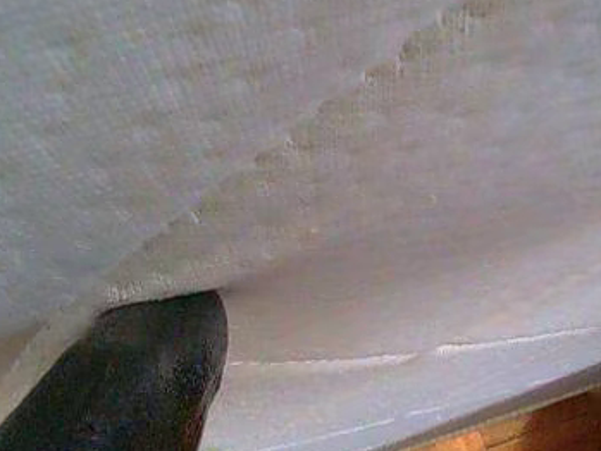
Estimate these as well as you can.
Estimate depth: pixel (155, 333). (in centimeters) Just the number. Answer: 8.3
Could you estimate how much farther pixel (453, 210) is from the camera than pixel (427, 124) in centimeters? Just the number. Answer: 2.0
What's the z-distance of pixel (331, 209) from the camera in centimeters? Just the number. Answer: 8.3
